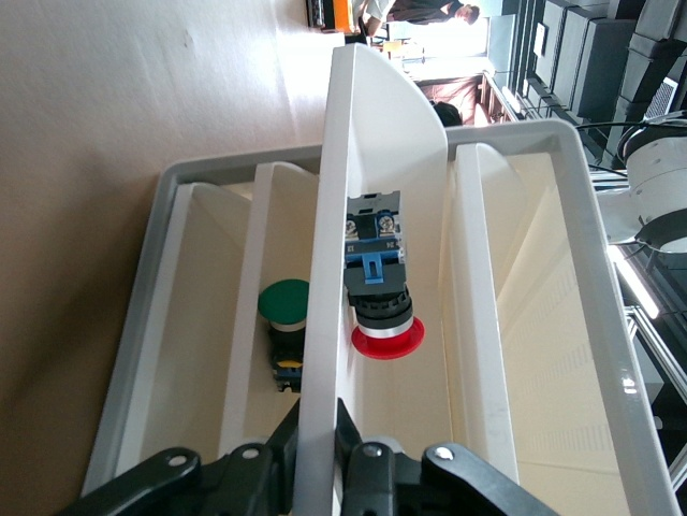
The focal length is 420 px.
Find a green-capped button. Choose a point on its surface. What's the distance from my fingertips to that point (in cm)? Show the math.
Where the fingertips would meet: pixel (320, 420), depth ≈ 16.4 cm
Green-capped button: pixel (282, 301), depth ≈ 24.9 cm
Ahead = object depth - fingertip depth = 24.9 - 16.4 = 8.5 cm
Right of the fingertips ≈ -2.8 cm
Down from the fingertips ≈ -3.9 cm
Total distance = √(ahead² + right² + down²) = √(8.5² + (-2.8)² + (-3.9)²) = 9.8 cm
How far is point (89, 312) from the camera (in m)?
0.24
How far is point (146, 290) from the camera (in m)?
0.27
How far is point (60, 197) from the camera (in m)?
0.22
